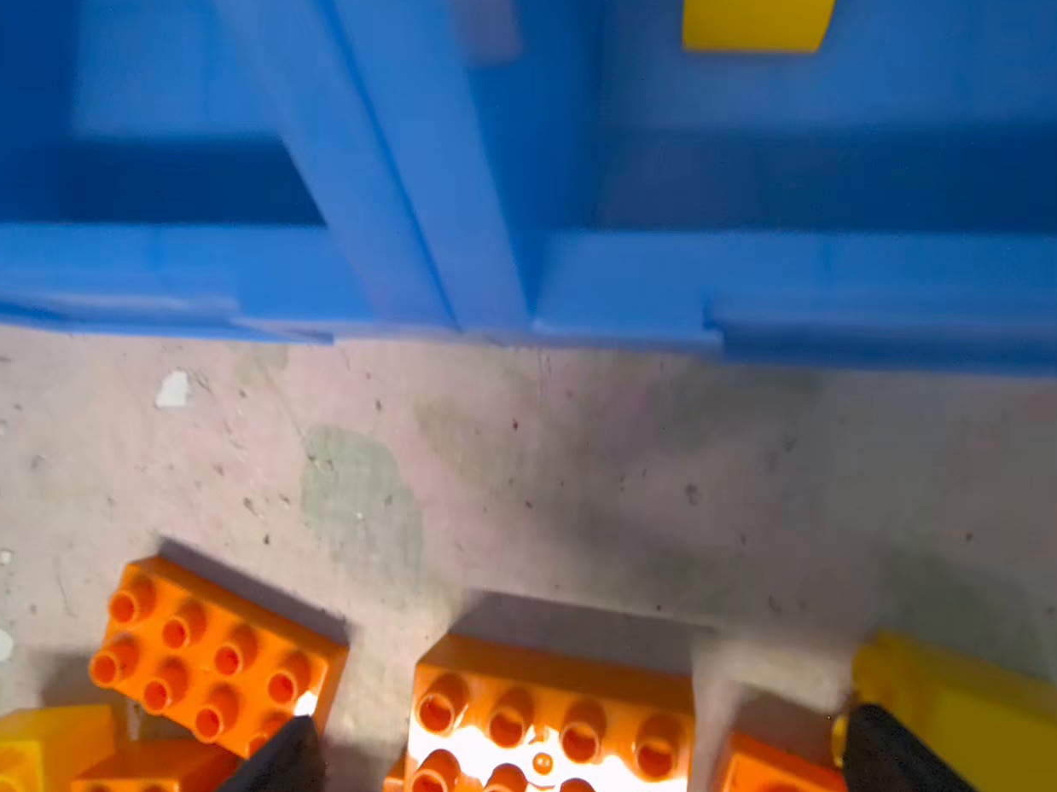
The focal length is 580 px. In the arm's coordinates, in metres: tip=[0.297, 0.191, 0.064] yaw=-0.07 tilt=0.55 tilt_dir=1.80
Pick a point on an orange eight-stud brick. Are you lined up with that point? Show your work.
Orange eight-stud brick: pixel (548, 726)
Where the gripper would land: (609, 630)
Gap right in the picture ≈ -0.012 m
Gap up in the picture ≈ -0.015 m
Picture right, in the arm's axes = (cos(yaw), sin(yaw)) = (cos(-0.07), sin(-0.07)) = (0.998, -0.070)
Picture up, in the arm's axes = (-sin(yaw), cos(yaw)) = (0.070, 0.998)
Move = gap right × picture right + gap up × picture up = -0.012 × (0.998, -0.070) + (-0.015) × (0.070, 0.998) = (-0.013, -0.014) m
Target = tip + move = (0.297, 0.191) + (-0.013, -0.014) = (0.284, 0.177) m
Distance to move = √((-0.013)² + (-0.014)²) = 0.019 m
Lined up (within 0.02 m)? 0.019 < 0.02, so yes
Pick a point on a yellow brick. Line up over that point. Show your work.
Yellow brick: pixel (1013, 752)
Where the gripper would land: (609, 630)
Gap right in the picture ≈ 0.077 m
Gap up in the picture ≈ -0.008 m
Picture right, in the arm's axes = (cos(yaw), sin(yaw)) = (cos(-0.07), sin(-0.07)) = (0.998, -0.070)
Picture up, in the arm's axes = (-sin(yaw), cos(yaw)) = (0.070, 0.998)
Move = gap right × picture right + gap up × picture up = 0.077 × (0.998, -0.070) + (-0.008) × (0.070, 0.998) = (0.076, -0.013) m
Target = tip + move = (0.297, 0.191) + (0.076, -0.013) = (0.373, 0.178) m
Distance to move = √(0.076² + (-0.013)²) = 0.077 m
Already lined up (within 0.02 m)? 0.077 ≥ 0.02, so no
